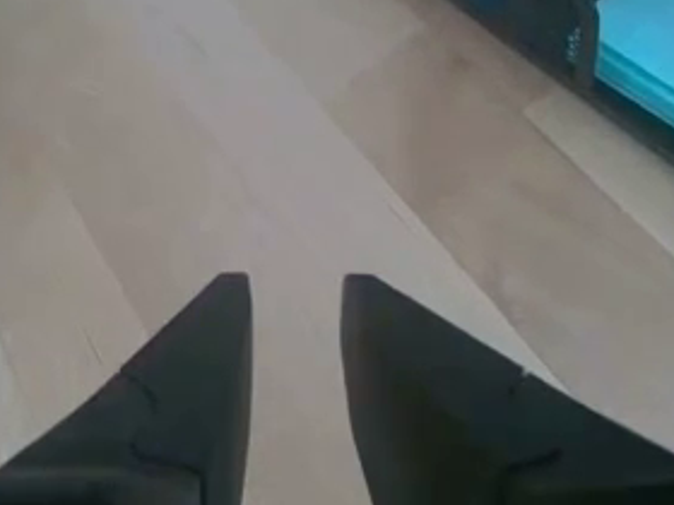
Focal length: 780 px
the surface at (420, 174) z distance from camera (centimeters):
25.4
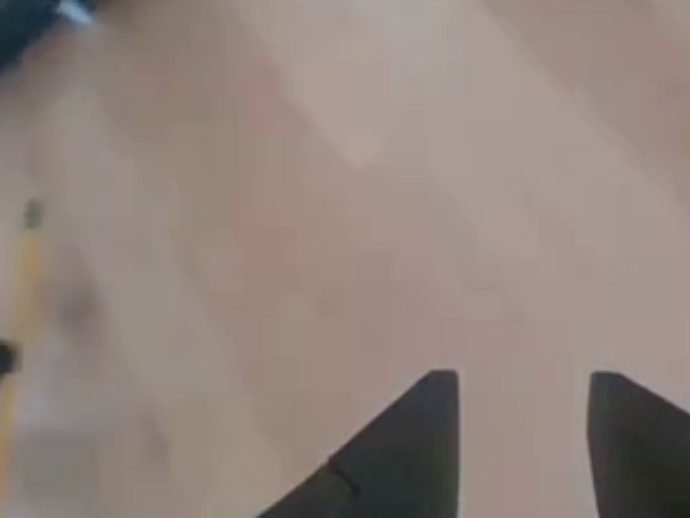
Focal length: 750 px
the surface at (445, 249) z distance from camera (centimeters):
30.8
